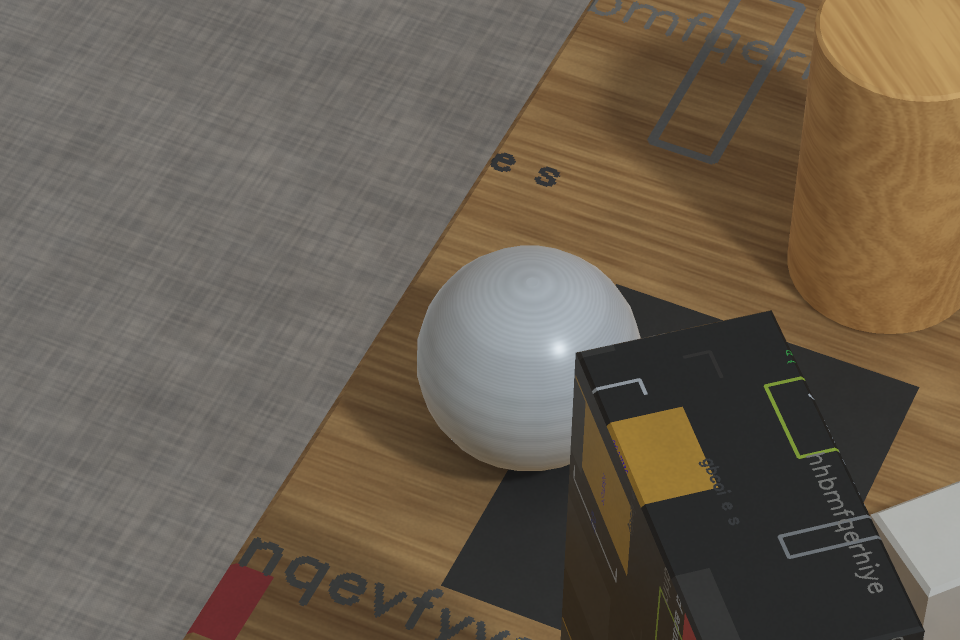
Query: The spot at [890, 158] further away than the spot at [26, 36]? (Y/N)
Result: N
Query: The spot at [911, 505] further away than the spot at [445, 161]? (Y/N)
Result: N
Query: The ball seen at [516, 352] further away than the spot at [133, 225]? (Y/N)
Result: N
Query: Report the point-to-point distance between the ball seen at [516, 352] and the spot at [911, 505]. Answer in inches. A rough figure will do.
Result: around 4 inches
